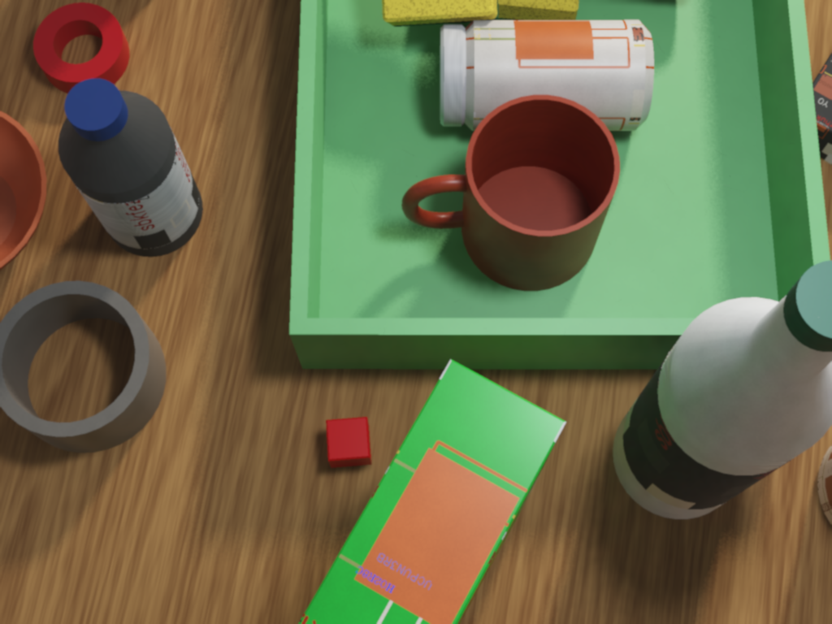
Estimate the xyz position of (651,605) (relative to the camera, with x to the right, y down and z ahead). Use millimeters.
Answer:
(134, 168, 706)

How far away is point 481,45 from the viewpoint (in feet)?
2.412

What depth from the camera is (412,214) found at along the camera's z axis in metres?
0.722

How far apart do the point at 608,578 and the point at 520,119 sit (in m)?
0.269

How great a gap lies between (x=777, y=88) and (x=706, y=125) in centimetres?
5.3

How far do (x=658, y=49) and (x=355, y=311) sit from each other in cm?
26.6

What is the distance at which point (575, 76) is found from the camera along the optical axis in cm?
73.3

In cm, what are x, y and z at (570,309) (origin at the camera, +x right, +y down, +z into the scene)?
(9.5, -0.2, 75.6)

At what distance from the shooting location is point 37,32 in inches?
31.42

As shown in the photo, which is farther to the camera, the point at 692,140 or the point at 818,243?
the point at 692,140

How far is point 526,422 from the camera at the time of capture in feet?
1.730

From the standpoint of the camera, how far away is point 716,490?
0.619 m

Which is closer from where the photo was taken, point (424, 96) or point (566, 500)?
point (566, 500)

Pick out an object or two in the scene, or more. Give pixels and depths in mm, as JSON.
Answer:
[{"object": "block", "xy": [348, 442], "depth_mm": 711}, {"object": "mug", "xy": [530, 188], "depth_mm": 776}]

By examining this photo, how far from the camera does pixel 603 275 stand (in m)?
0.762

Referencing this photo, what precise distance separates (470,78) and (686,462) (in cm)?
27.4

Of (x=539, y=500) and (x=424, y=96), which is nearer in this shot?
(x=539, y=500)

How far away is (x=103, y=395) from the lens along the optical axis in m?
0.746
